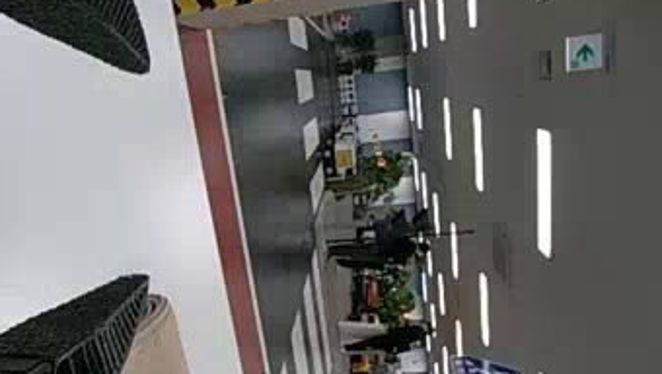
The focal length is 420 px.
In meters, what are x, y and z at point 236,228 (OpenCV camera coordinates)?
(-0.733, 0.322, 3.249)

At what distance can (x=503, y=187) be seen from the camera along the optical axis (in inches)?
218.90

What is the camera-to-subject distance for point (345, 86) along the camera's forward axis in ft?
33.498

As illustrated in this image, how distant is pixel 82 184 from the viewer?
0.370 metres

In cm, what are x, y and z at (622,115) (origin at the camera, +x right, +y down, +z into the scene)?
(194.7, -47.9, 286.9)

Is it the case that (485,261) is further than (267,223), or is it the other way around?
(485,261)

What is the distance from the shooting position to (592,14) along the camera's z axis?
9.957 feet

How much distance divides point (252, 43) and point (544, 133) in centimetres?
295.5

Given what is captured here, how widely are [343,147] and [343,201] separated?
120.5 cm

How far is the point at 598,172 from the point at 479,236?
381.5 cm

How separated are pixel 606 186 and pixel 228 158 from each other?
281.1 centimetres

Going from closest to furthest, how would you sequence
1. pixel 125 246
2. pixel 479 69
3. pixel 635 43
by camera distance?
pixel 125 246 < pixel 635 43 < pixel 479 69

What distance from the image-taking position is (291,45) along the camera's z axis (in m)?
6.334

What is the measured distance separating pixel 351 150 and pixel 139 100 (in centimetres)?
870.5

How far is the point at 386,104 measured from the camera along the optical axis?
10.041 metres

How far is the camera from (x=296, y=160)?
5931 mm

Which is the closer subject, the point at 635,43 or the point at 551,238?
the point at 635,43

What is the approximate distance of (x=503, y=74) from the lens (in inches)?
200.36

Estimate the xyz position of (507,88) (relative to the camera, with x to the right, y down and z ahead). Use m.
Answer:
(2.085, -1.171, 5.039)

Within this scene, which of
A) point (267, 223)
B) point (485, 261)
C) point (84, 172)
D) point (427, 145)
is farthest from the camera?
point (427, 145)

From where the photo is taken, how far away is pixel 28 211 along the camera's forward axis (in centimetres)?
30.9

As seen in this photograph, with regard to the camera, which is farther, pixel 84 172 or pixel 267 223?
pixel 267 223

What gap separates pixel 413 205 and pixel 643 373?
6690mm
